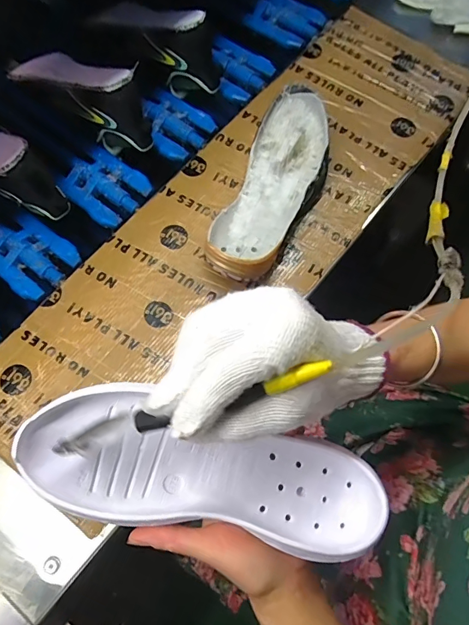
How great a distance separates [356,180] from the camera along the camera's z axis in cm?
56.7

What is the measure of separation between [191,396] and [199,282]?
0.291 m

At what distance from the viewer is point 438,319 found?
35.1 cm

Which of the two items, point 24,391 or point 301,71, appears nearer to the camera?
point 24,391

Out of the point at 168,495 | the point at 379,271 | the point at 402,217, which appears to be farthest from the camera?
the point at 379,271

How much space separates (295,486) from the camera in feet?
1.014

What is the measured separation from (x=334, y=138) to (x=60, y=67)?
1.230 feet

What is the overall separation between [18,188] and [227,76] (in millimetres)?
359

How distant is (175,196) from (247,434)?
385 mm

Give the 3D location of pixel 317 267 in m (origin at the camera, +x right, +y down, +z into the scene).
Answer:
(0.098, -0.052, 0.517)

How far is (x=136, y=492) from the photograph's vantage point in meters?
0.284

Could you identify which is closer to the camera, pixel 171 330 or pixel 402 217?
pixel 171 330

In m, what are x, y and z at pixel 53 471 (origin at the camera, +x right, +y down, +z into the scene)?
(-0.119, 0.105, 0.269)

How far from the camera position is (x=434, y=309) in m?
0.355

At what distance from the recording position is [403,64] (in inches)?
24.67

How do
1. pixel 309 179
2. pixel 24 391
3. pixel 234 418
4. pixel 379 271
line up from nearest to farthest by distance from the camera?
pixel 234 418
pixel 24 391
pixel 309 179
pixel 379 271

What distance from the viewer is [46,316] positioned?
0.482 m

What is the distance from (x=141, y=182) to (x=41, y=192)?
0.134 meters

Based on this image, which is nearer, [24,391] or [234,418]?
[234,418]

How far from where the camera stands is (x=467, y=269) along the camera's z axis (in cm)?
172.7

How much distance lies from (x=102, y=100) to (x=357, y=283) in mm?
890

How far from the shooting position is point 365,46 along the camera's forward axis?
25.22 inches

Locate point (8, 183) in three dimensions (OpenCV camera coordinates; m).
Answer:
(-0.271, -0.152, 0.508)
